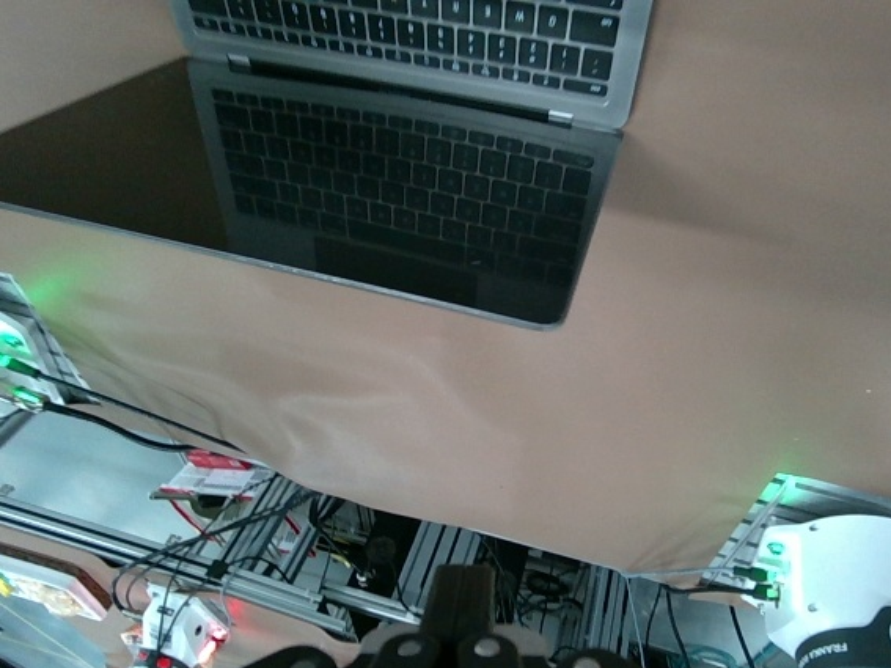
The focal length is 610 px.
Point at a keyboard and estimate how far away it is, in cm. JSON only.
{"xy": [476, 200], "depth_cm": 29.9}
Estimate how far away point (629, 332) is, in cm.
49.6
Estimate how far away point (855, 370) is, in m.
0.464
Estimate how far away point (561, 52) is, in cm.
35.1
